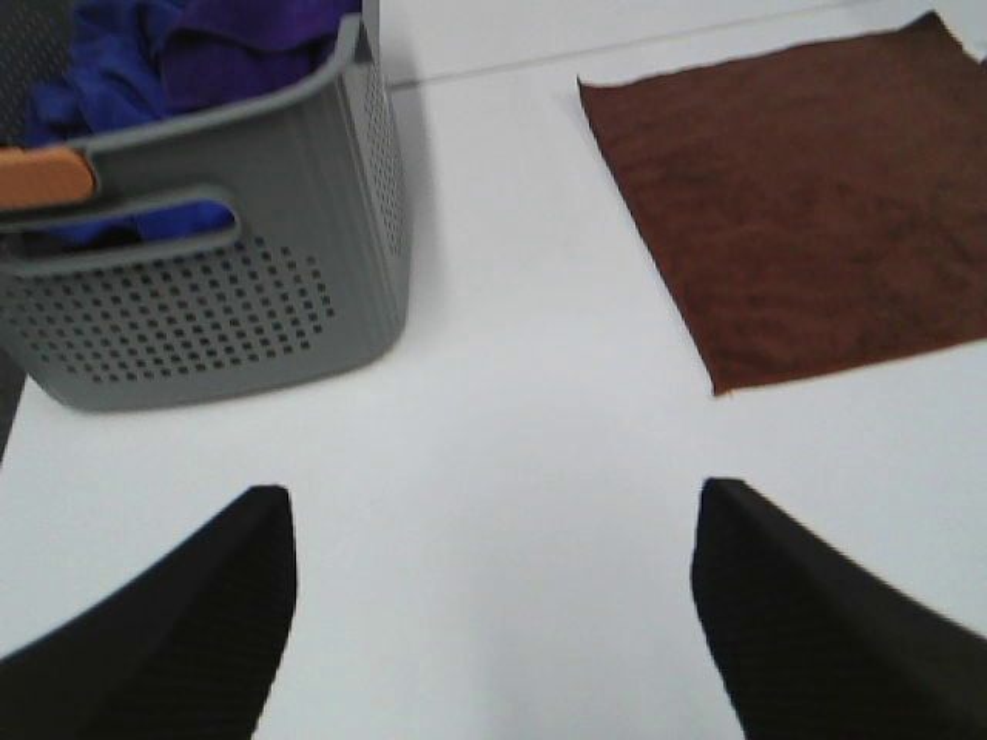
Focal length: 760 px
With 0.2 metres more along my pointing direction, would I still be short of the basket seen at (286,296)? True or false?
True.
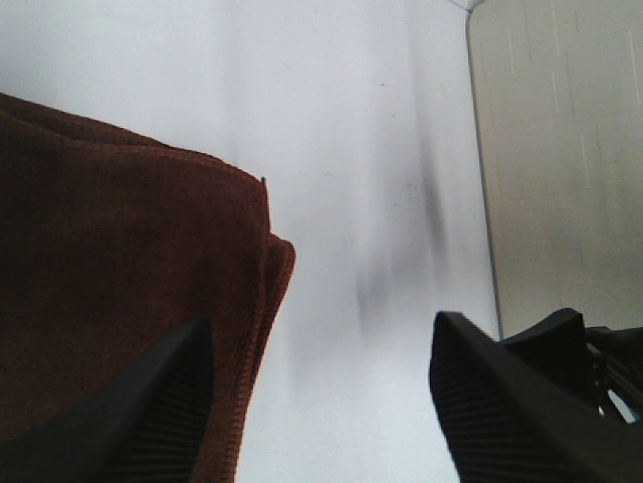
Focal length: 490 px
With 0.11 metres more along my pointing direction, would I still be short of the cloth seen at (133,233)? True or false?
False.
